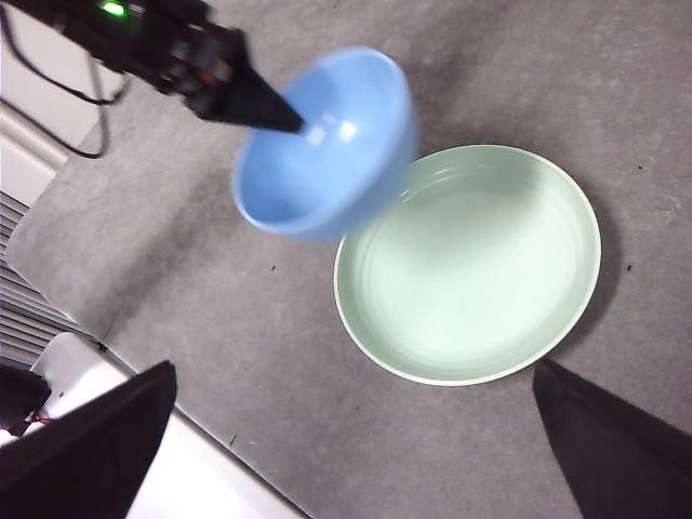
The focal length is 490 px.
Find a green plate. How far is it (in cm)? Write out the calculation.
Position in the image: (474, 275)
Edge pixels: (381, 365), (563, 171)
Size in the image = √((563 − 381)² + (365 − 171)²) = 266 px
Real size ≈ 19.4 cm
Distance from the camera = focal length × real size ÷ size in the image = 490 × 19.4 ÷ 266 = 35.7 cm
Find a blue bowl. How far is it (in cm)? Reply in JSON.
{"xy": [310, 184], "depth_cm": 40.2}
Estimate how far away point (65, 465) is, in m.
0.083
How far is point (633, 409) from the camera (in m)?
0.093
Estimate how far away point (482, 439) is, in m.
0.326
